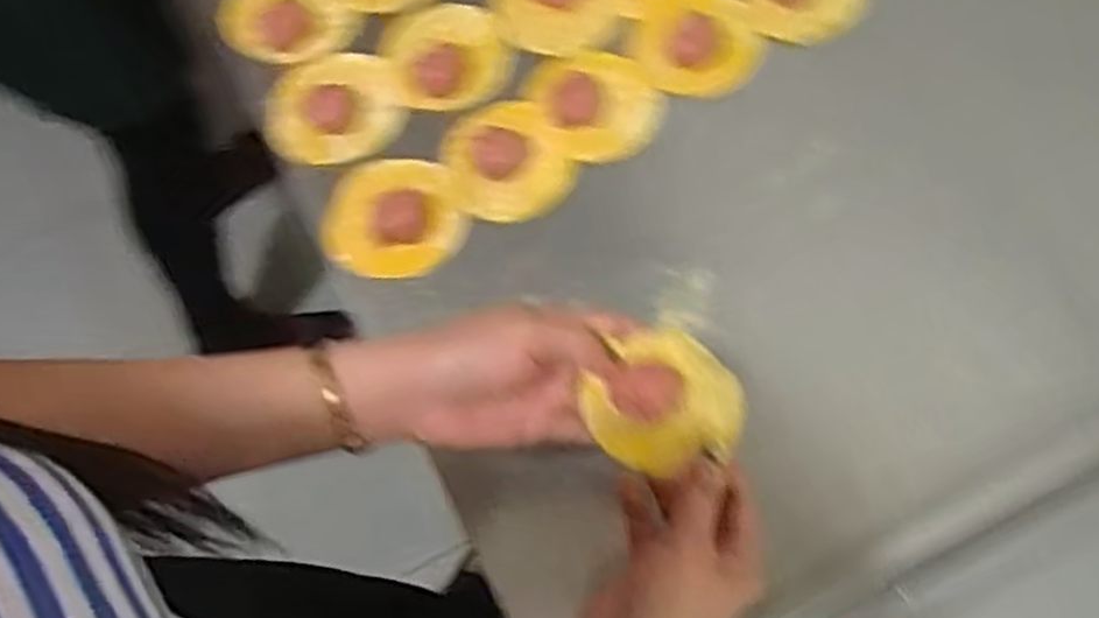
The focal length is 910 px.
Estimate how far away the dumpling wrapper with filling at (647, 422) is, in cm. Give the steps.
Opposite edges: (578, 403), (746, 402)
Actual span ≈ 8.3 cm
Span in pixels = √((746 − 578)² + (403 − 402)²) = 168 px
Distance = focal length × actual span / span in pixels = 910 × 8.3 / 168 = 45.0 cm
